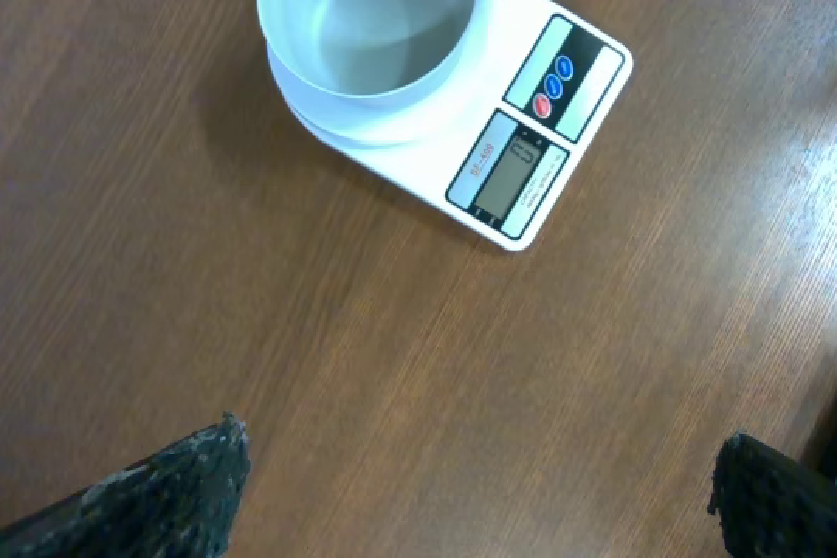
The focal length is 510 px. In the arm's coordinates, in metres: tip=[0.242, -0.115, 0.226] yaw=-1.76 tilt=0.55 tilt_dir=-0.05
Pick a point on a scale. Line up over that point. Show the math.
Scale: at (479, 146)
Spot straight below the gripper: (518, 364)
Error right in the picture ≈ -0.025 m
Error up in the picture ≈ 0.139 m
Picture right, in the arm's axes = (cos(yaw), sin(yaw)) = (cos(-1.76), sin(-1.76)) = (-0.188, -0.982)
Picture up, in the arm's axes = (-sin(yaw), cos(yaw)) = (0.982, -0.188)
Move = error right × picture right + error up × picture up = -0.025 × (-0.188, -0.982) + 0.139 × (0.982, -0.188) = (0.141, -0.002) m
Target = tip + move = (0.242, -0.115) + (0.141, -0.002) = (0.383, -0.117) m
Distance to move = √(0.141² + (-0.002)²) = 0.141 m
Lined up before the move (within 0.02 m)? 0.141 ≥ 0.02, so no
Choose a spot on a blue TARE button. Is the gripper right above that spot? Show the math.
Blue TARE button: at (566, 67)
Spot straight below the gripper: (518, 364)
Error right in the picture ≈ 0.031 m
Error up in the picture ≈ 0.192 m
Picture right, in the arm's axes = (cos(yaw), sin(yaw)) = (cos(-1.76), sin(-1.76)) = (-0.188, -0.982)
Picture up, in the arm's axes = (-sin(yaw), cos(yaw)) = (0.982, -0.188)
Move = error right × picture right + error up × picture up = 0.031 × (-0.188, -0.982) + 0.192 × (0.982, -0.188) = (0.183, -0.067) m
Target = tip + move = (0.242, -0.115) + (0.183, -0.067) = (0.425, -0.182) m
Distance to move = √(0.183² + (-0.067)²) = 0.195 m
Lined up (within 0.02 m)? 0.195 ≥ 0.02, so no
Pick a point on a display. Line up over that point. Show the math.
Display: at (513, 169)
Spot straight below the gripper: (518, 364)
Error right in the picture ≈ -0.003 m
Error up in the picture ≈ 0.125 m
Picture right, in the arm's axes = (cos(yaw), sin(yaw)) = (cos(-1.76), sin(-1.76)) = (-0.188, -0.982)
Picture up, in the arm's axes = (-sin(yaw), cos(yaw)) = (0.982, -0.188)
Move = error right × picture right + error up × picture up = -0.003 × (-0.188, -0.982) + 0.125 × (0.982, -0.188) = (0.123, -0.021) m
Target = tip + move = (0.242, -0.115) + (0.123, -0.021) = (0.365, -0.136) m
Distance to move = √(0.123² + (-0.021)²) = 0.125 m
Lined up before the move (within 0.02 m)? 0.125 ≥ 0.02, so no
